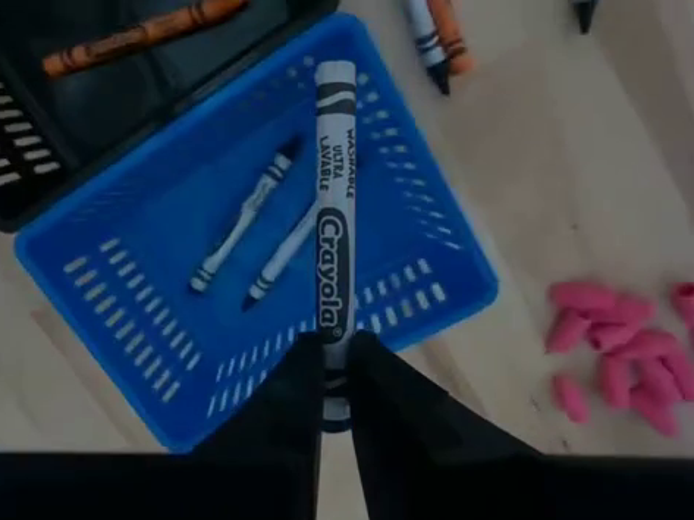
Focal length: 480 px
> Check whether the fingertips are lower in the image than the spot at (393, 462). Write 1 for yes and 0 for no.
0.
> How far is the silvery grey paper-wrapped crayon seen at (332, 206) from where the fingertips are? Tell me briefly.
33 millimetres, roughly.
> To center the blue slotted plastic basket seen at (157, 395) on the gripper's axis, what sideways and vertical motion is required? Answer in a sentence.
It's 68 millimetres left and 68 millimetres down in the gripper's frame.
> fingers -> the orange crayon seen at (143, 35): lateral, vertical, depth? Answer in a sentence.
The fingertips need to go 73 millimetres left, 77 millimetres up and 126 millimetres forward.
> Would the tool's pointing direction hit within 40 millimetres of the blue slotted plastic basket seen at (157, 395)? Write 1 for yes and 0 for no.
0
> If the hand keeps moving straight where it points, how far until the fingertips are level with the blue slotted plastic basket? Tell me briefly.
Looks like 77 millimetres.
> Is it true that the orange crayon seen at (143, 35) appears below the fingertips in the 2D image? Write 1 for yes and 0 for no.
0.
